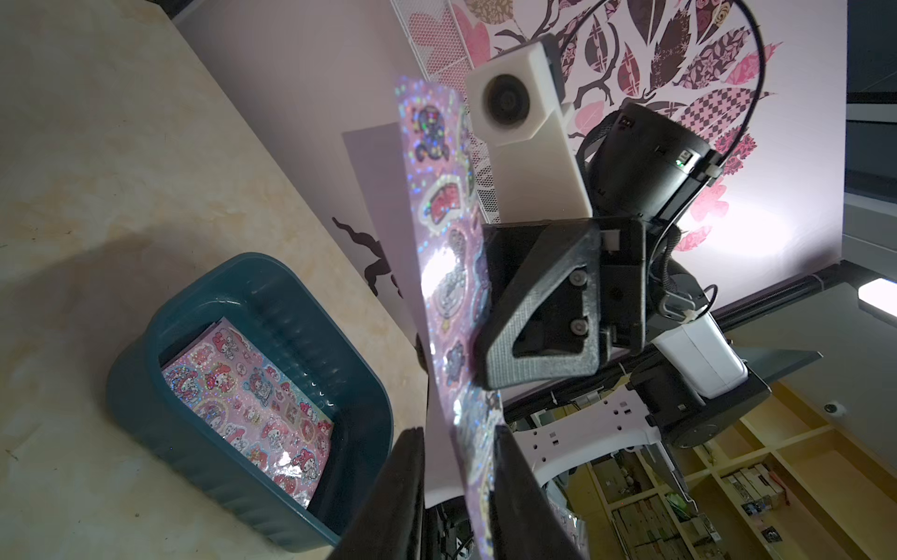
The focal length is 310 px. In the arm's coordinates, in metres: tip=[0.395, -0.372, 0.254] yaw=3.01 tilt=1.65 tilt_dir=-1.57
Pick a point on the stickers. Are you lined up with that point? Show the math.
Stickers: at (446, 271)
Where the gripper would land if lowered vertically: (451, 445)
Offset right in the image ≈ -0.043 m
Offset up in the image ≈ 0.007 m
Image right, in the arm's axes = (cos(yaw), sin(yaw)) = (cos(3.01), sin(3.01)) = (-0.991, 0.131)
Image up, in the arm's axes = (-sin(yaw), cos(yaw)) = (-0.131, -0.991)
Move = offset right × image right + offset up × image up = -0.043 × (-0.991, 0.131) + 0.007 × (-0.131, -0.991) = (0.042, -0.013) m
Target = tip + move = (0.395, -0.372) + (0.042, -0.013) = (0.437, -0.385) m
Length of the move = √(0.042² + (-0.013)²) = 0.044 m
Lined up (within 0.02 m)? 0.044 ≥ 0.02, so no
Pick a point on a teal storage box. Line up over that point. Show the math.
Teal storage box: at (145, 339)
Where the gripper would land if lowered vertically: (451, 445)
Offset right in the image ≈ -0.082 m
Offset up in the image ≈ 0.090 m
Image right, in the arm's axes = (cos(yaw), sin(yaw)) = (cos(3.01), sin(3.01)) = (-0.991, 0.131)
Image up, in the arm's axes = (-sin(yaw), cos(yaw)) = (-0.131, -0.991)
Move = offset right × image right + offset up × image up = -0.082 × (-0.991, 0.131) + 0.090 × (-0.131, -0.991) = (0.069, -0.100) m
Target = tip + move = (0.395, -0.372) + (0.069, -0.100) = (0.464, -0.472) m
Length of the move = √(0.069² + (-0.100)²) = 0.121 m
Lined up already (within 0.02 m)? 0.121 ≥ 0.02, so no
